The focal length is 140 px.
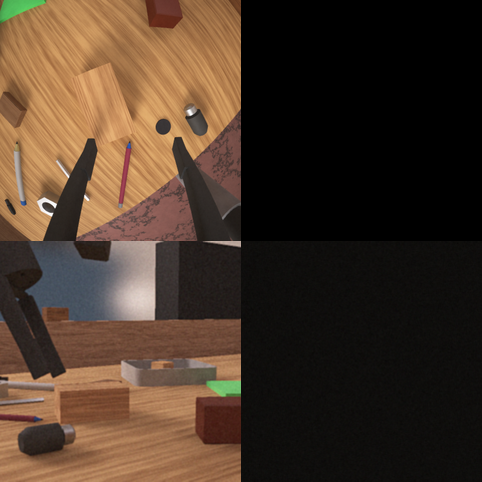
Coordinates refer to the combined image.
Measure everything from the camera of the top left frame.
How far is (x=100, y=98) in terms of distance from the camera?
14.2cm

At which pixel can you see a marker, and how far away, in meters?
(19, 174), 0.177 meters

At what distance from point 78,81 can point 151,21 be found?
12.5cm

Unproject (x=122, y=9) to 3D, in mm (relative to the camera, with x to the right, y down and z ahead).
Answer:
(-1, -162, 160)

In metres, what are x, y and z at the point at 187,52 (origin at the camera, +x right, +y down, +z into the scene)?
(0.097, -0.102, 0.172)

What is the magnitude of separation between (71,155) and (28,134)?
7.5cm

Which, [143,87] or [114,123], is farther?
[143,87]

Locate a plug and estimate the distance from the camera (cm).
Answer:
(195, 119), 16.2 cm

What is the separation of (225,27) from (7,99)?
386 millimetres

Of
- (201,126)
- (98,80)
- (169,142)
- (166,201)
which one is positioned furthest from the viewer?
(166,201)

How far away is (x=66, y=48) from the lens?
0.543ft

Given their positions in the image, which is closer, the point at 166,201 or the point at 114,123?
the point at 114,123

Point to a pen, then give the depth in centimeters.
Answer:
[124,175], 18.6 centimeters

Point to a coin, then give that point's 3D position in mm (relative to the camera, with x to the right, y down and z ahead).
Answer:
(163, 126), at (58, 9, 184)

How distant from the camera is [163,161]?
19.3 centimetres

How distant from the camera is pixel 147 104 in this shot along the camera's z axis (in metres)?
0.181

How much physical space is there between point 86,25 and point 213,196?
18.01 inches

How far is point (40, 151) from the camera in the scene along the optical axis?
18.3cm

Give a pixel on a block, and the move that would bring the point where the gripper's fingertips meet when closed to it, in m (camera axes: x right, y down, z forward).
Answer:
(103, 104), offset (-0.032, -0.040, 0.010)

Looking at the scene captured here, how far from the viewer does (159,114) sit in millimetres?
183

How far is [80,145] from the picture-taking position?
0.184m

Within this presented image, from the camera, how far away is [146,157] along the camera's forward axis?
7.51 inches

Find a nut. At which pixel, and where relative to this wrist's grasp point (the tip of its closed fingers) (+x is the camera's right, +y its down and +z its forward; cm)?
[49,198], offset (-12.8, 9.8, 4.2)
